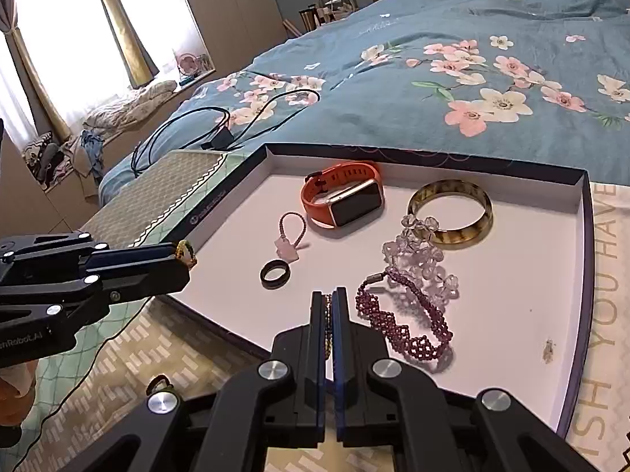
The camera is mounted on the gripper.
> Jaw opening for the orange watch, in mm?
63 mm
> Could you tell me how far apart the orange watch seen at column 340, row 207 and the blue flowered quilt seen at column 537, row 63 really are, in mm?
663 mm
